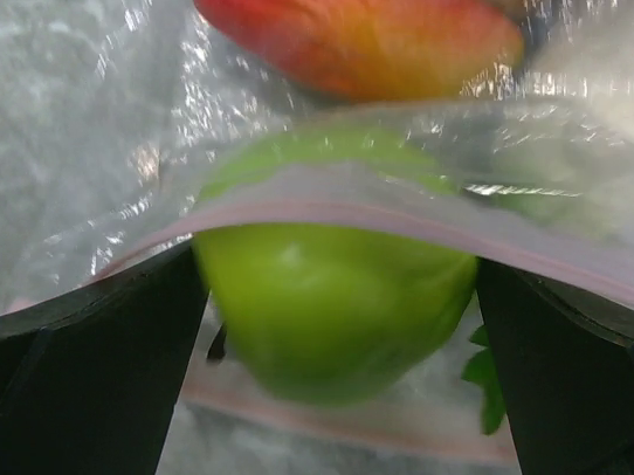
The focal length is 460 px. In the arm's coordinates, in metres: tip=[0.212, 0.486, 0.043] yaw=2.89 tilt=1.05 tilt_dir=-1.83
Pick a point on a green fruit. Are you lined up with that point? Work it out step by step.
Green fruit: pixel (331, 310)
Where the gripper would land if it went straight down: (341, 248)
Offset right in the picture ≈ -0.001 m
Offset up in the picture ≈ -0.017 m
Picture right, in the arm's axes = (cos(yaw), sin(yaw)) = (cos(2.89), sin(2.89)) = (-0.969, 0.249)
Picture up, in the arm's axes = (-sin(yaw), cos(yaw)) = (-0.249, -0.969)
Move = offset right × picture right + offset up × picture up = -0.001 × (-0.969, 0.249) + (-0.017) × (-0.249, -0.969) = (0.005, 0.016) m
New position = tip + move = (0.212, 0.486) + (0.005, 0.016) = (0.217, 0.502) m
Length of the move = √(0.005² + 0.016²) = 0.017 m
Lined up (within 0.02 m)? 0.017 < 0.02, so yes
